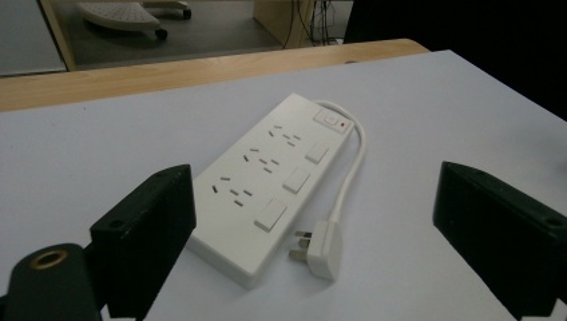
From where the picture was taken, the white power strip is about 24.6 cm away.
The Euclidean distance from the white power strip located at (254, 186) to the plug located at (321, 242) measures 7.4 cm.
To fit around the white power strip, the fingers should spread 8.7 cm.
